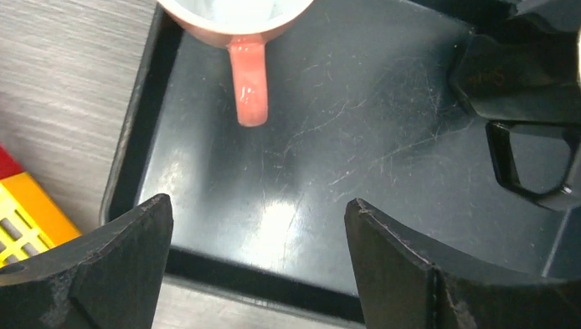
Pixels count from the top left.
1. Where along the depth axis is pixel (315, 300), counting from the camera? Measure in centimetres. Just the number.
25.7
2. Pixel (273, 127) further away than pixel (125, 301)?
yes
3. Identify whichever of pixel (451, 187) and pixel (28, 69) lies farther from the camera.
pixel (451, 187)
